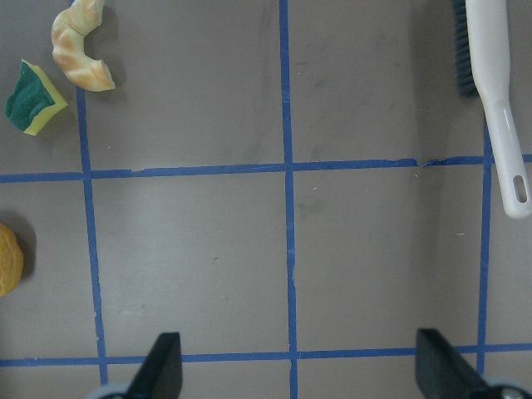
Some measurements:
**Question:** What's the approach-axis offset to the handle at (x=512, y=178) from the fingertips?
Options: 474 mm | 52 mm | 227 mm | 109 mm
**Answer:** 227 mm

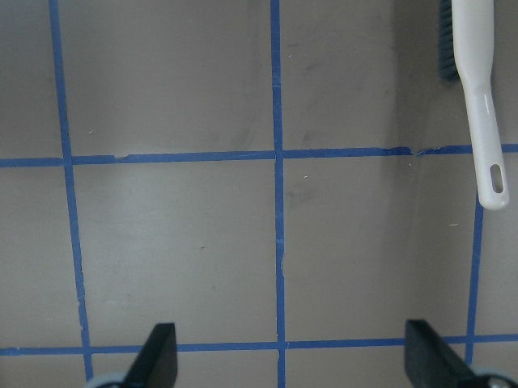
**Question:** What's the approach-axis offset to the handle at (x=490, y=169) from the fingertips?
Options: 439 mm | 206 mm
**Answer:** 206 mm

